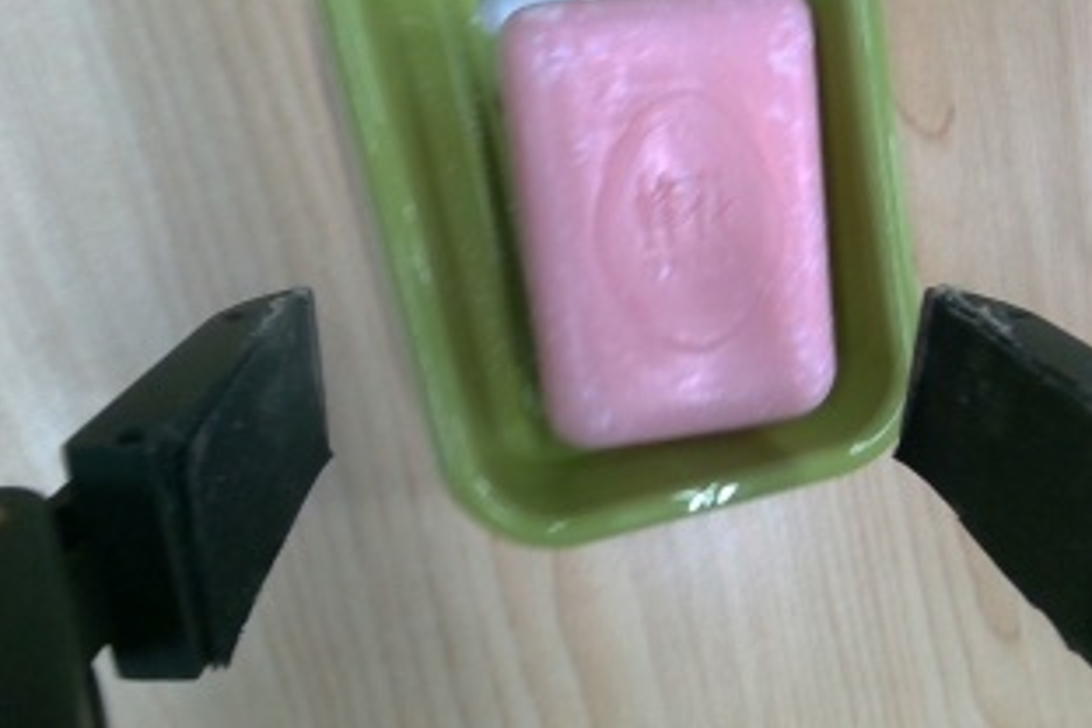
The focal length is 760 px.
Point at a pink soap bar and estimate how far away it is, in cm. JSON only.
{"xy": [659, 82], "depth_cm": 12.3}
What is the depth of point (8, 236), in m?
0.154
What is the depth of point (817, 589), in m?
0.185
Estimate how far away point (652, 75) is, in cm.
12.2
